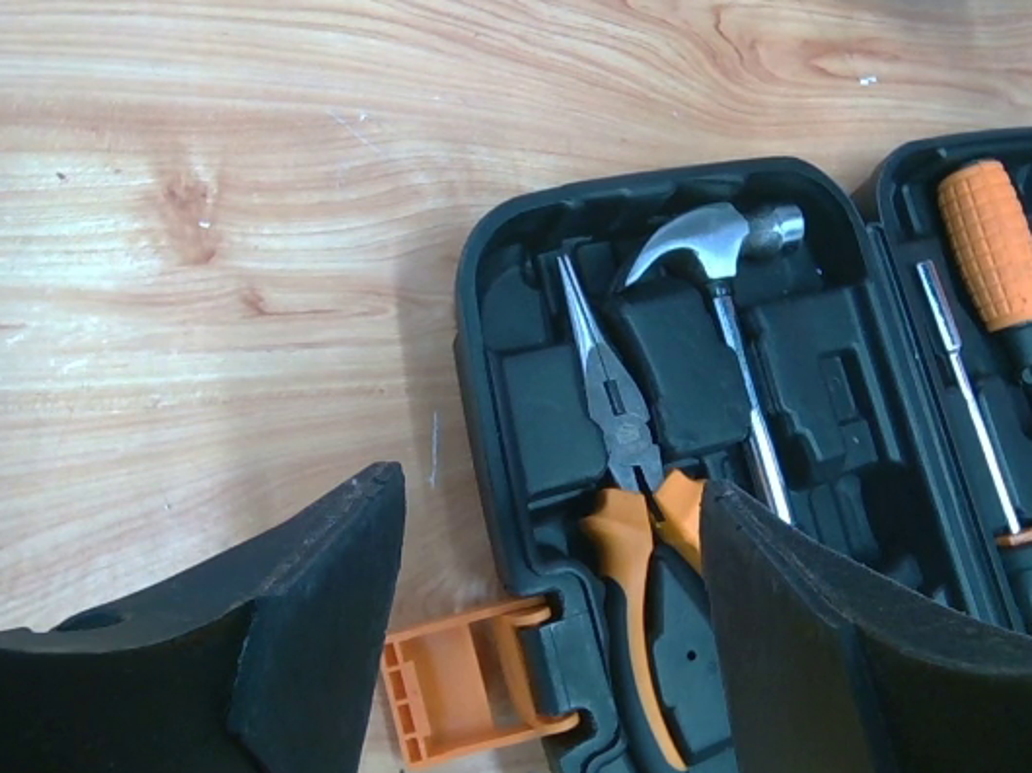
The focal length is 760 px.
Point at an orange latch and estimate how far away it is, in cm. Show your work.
Position in the image: (448, 666)
Edge pixels: (459, 613), (494, 749)
Size in the image = √((494 - 459)² + (749 - 613)²) = 140 px
Physical size ≈ 3.7 cm
Depth = focal length · physical size / size in the image = 760 · 3.7 / 140 = 20.1 cm
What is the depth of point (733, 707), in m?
0.12
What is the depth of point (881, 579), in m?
0.09
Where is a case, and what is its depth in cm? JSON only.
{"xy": [873, 429], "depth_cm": 24.9}
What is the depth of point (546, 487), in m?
0.21
